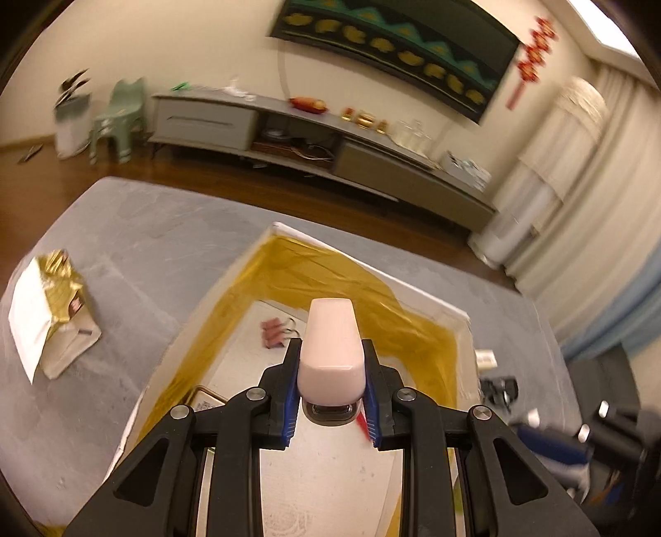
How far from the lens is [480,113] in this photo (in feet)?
3.87

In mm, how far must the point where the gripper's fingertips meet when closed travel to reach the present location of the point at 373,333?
169

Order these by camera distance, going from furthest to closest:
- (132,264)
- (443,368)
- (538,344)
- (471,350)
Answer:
1. (538,344)
2. (132,264)
3. (443,368)
4. (471,350)

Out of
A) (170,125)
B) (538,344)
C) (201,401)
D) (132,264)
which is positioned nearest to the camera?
(201,401)

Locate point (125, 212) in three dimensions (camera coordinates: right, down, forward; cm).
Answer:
(-34.4, -11.4, 31.3)

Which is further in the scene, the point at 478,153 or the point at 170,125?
the point at 478,153

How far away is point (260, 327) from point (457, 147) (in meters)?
1.86

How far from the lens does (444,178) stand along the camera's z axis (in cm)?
135.7

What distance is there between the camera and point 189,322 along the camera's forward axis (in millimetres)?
136

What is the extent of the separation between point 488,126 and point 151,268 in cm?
204.4

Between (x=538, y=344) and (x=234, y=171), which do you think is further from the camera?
(x=234, y=171)

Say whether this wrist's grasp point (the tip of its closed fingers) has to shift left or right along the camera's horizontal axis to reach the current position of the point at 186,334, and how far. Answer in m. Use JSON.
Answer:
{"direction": "left", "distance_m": 0.090}

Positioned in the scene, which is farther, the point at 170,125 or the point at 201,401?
the point at 170,125

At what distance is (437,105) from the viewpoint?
49.97 inches

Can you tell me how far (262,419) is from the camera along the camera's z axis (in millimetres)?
70

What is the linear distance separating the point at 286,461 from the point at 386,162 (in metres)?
1.37

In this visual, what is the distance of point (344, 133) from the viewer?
1.15 meters

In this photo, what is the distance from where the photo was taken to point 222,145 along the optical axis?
1151 mm

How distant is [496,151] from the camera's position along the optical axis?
1.46 meters

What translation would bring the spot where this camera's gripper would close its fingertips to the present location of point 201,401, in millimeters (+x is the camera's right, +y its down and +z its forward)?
(-103, 62, 37)

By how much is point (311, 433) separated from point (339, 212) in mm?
1304

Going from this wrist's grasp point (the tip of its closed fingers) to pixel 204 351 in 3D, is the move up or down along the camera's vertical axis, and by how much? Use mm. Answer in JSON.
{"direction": "down", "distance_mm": 24}

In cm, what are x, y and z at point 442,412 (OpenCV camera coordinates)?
(3.8, 4.5, 7.2)

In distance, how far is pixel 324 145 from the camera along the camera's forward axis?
4.712 ft

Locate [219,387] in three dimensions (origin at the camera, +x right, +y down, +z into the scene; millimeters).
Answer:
(-110, 107, 219)

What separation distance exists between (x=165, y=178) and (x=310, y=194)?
86.1 centimetres

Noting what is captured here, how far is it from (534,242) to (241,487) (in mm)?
2180
